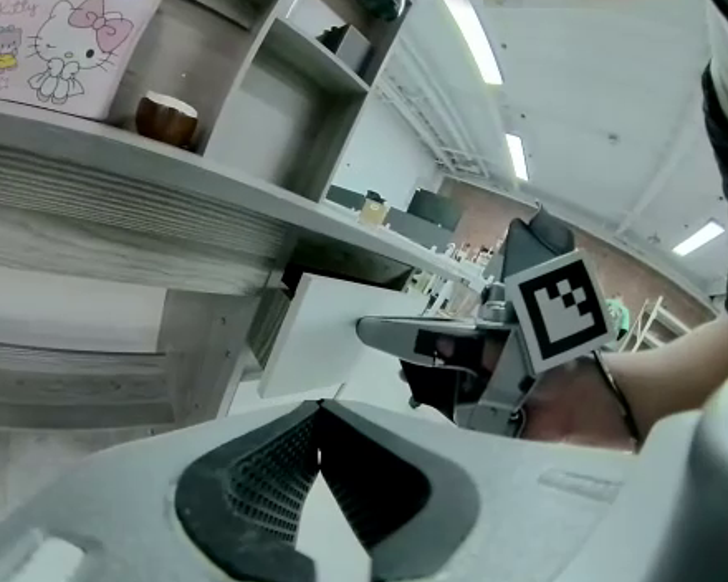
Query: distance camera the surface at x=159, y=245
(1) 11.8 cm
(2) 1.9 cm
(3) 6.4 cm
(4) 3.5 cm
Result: 1
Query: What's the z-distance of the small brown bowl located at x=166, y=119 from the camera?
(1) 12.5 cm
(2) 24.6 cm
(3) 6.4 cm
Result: 2
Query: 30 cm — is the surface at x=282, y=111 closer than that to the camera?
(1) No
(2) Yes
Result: 1
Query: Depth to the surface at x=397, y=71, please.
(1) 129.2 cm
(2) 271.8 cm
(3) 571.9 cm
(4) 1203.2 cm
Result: 2
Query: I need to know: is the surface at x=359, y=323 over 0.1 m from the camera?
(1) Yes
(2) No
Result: 1
